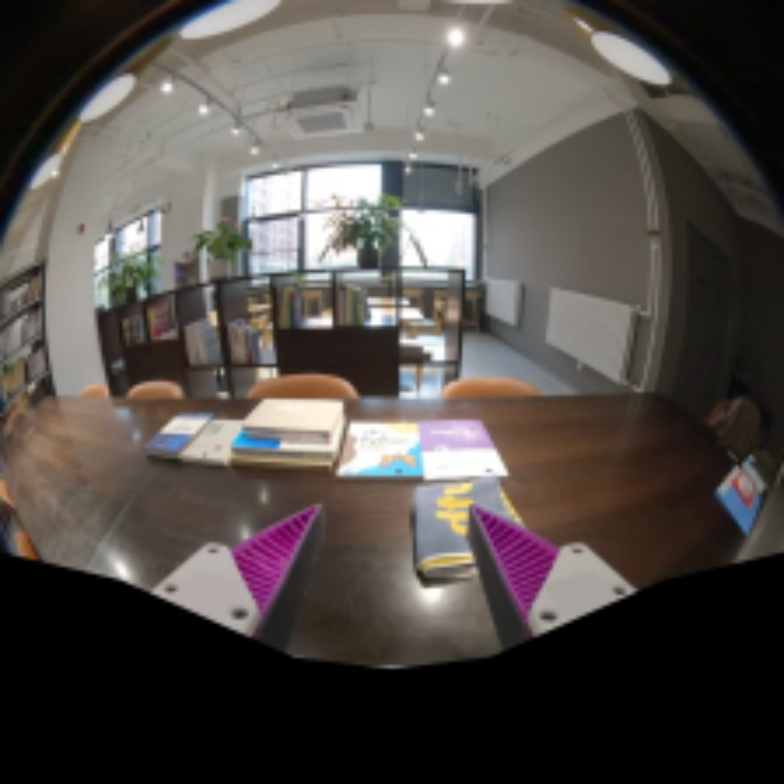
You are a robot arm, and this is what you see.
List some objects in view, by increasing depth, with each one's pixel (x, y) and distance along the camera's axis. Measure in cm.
black and yellow book: [442, 547]; 42.2 cm
blue and white book: [243, 446]; 65.2 cm
blue and white book: [173, 439]; 68.9 cm
thick cream book: [313, 421]; 69.1 cm
purple and white book: [453, 449]; 71.1 cm
orange chair: [148, 390]; 106.1 cm
orange chair: [288, 386]; 108.4 cm
orange chair: [467, 386]; 109.4 cm
green potted plant: [369, 229]; 159.8 cm
green potted plant: [222, 243]; 168.4 cm
dark wooden bookshelf: [369, 355]; 176.5 cm
white radiator: [593, 330]; 246.7 cm
white radiator: [502, 295]; 476.2 cm

